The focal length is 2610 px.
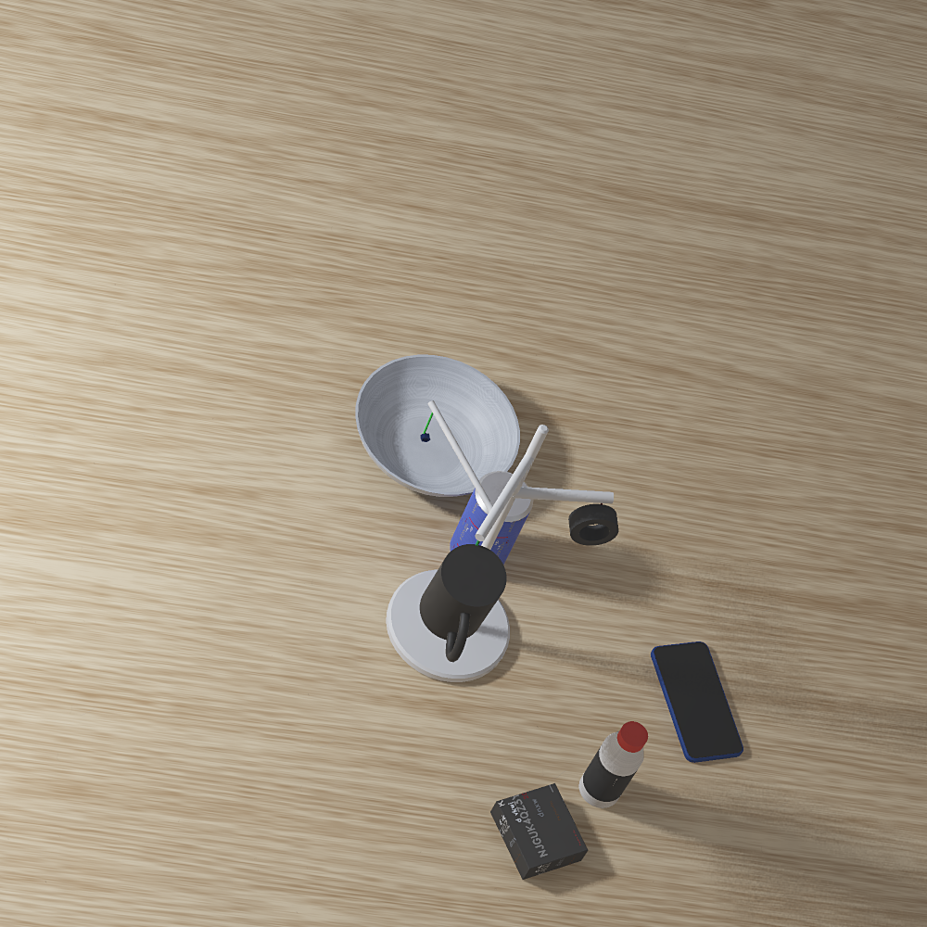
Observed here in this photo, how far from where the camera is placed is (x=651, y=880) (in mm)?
2777

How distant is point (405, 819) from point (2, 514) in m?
0.548

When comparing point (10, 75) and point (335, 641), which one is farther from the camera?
point (10, 75)

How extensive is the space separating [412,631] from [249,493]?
246 millimetres

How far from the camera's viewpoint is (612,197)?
331.8cm

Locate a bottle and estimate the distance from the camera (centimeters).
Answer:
(614,766), 274.0 centimeters

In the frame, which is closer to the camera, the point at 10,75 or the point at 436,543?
the point at 436,543

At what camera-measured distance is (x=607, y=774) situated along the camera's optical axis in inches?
108.49

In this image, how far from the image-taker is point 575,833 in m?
2.754

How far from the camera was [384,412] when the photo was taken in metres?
3.019

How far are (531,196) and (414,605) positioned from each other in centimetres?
65.2

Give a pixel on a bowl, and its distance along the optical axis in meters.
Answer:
(406, 415), 3.035 meters

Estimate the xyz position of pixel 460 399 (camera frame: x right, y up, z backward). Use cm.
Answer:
(-0.4, 7.5, -305.0)

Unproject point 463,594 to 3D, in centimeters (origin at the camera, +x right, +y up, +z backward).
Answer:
(0.0, -12.7, -253.8)

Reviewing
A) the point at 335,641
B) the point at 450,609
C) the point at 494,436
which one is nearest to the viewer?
the point at 450,609

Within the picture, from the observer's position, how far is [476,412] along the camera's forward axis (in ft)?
9.990

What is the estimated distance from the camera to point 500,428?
3.027 m

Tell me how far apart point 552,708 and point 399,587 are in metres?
0.215

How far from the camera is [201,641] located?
2.801 m
